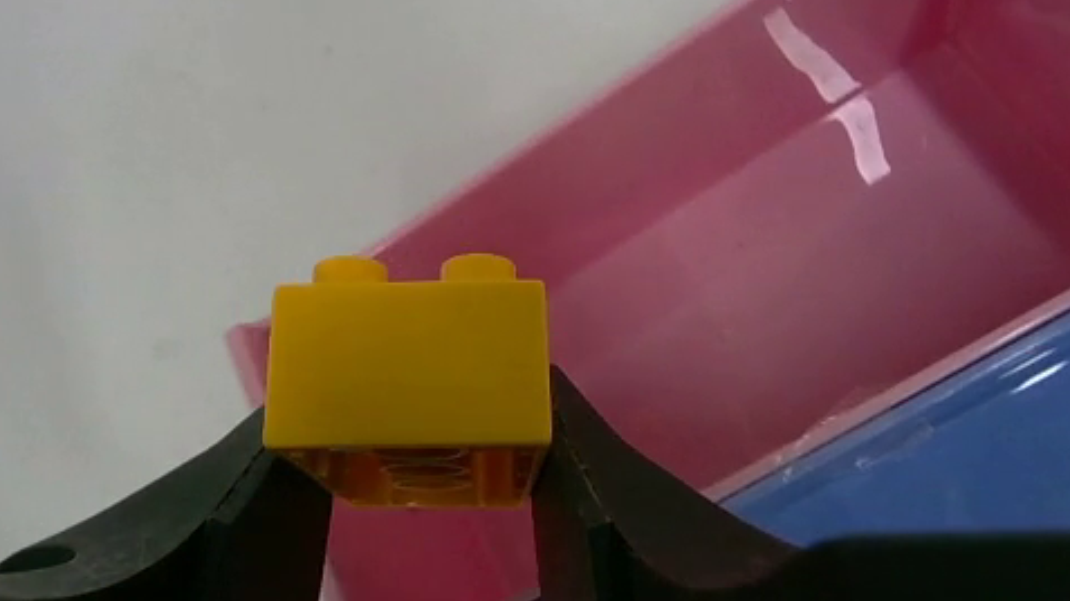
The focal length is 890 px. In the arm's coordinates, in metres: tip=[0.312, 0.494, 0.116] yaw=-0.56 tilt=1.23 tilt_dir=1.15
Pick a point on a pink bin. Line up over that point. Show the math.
Pink bin: at (905, 153)
Spot straight below the gripper: (433, 385)
Gap right in the picture ≈ 0.086 m
Gap up in the picture ≈ 0.061 m
Picture right, in the arm's axes = (cos(yaw), sin(yaw)) = (cos(-0.56), sin(-0.56)) = (0.847, -0.531)
Picture up, in the arm's axes = (-sin(yaw), cos(yaw)) = (0.531, 0.847)
Move = gap right × picture right + gap up × picture up = 0.086 × (0.847, -0.531) + 0.061 × (0.531, 0.847) = (0.105, 0.006) m
Target = tip + move = (0.312, 0.494) + (0.105, 0.006) = (0.417, 0.500) m
Distance to move = √(0.105² + 0.006²) = 0.105 m
Lined up already (within 0.02 m)? 0.105 ≥ 0.02, so no
